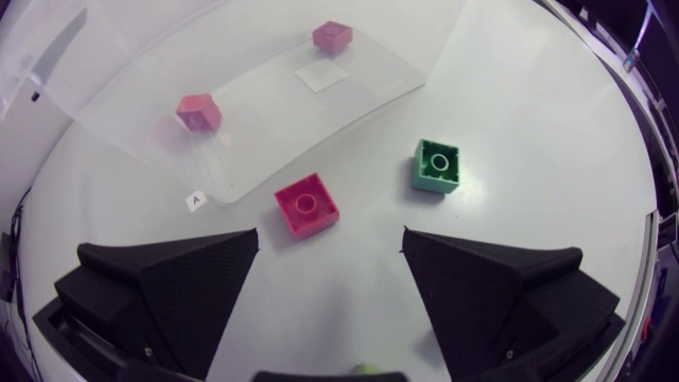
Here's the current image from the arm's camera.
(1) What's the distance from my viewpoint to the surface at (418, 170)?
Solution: 0.16 m
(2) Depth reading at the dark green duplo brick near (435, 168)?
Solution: 0.16 m
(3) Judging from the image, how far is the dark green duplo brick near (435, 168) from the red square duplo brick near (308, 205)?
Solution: 0.09 m
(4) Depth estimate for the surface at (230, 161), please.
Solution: 0.19 m
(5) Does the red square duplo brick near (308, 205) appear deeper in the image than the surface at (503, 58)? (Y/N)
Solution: N
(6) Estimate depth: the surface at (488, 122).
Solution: 0.20 m
